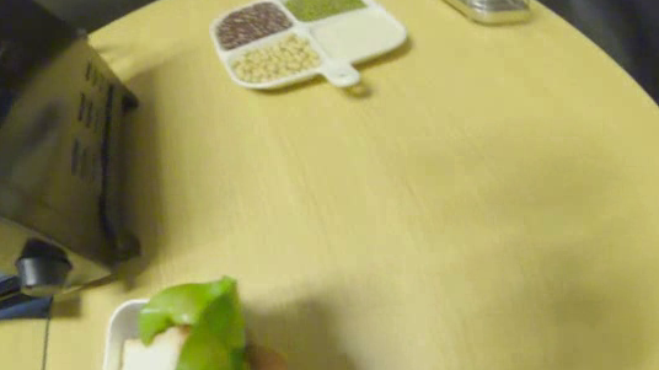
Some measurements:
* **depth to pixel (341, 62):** 31.6cm
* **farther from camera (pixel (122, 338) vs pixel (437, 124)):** pixel (437, 124)
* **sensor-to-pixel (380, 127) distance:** 28.7cm
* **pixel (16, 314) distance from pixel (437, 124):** 35.2cm
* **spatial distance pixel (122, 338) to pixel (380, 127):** 23.4cm
